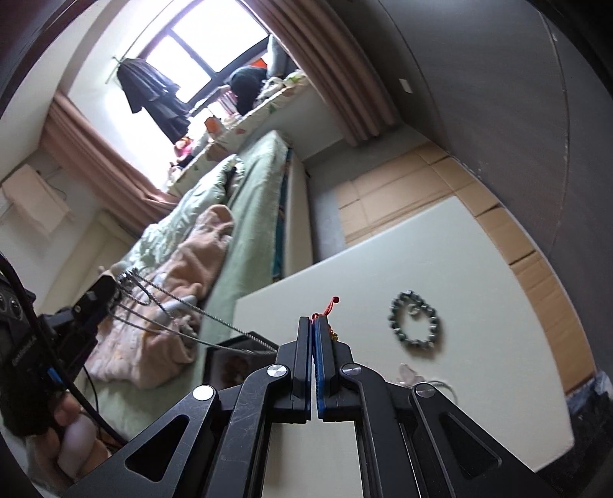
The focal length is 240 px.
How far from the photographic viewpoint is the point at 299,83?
1.276m

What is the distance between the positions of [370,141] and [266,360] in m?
1.687

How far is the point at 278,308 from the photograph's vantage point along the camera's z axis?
0.386 meters

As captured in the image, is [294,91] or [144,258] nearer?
[144,258]

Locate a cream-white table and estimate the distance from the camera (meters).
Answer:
[440, 245], 0.273 meters

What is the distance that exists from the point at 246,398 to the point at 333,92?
1.629 meters

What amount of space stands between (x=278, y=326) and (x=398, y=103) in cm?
164.4

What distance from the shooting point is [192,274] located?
0.575 metres

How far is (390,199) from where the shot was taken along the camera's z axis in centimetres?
106.9

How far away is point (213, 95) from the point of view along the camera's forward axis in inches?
53.77

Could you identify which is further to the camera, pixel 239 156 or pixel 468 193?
pixel 239 156

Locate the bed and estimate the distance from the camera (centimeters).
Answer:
(245, 199), 83.8 centimeters

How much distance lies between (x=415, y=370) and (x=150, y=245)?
1360 millimetres

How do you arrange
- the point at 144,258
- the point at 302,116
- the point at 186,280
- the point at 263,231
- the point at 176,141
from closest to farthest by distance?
the point at 186,280 → the point at 263,231 → the point at 144,258 → the point at 302,116 → the point at 176,141

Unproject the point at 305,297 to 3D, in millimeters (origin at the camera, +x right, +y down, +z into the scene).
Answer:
(-7, 52, 367)

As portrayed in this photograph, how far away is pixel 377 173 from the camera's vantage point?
4.106 ft

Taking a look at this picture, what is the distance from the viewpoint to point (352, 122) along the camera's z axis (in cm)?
137.6

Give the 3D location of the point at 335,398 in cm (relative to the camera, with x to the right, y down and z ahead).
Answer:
(0.9, 4.4, 6.8)

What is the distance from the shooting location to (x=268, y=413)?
0.062m

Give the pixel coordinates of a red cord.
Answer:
(336, 299)
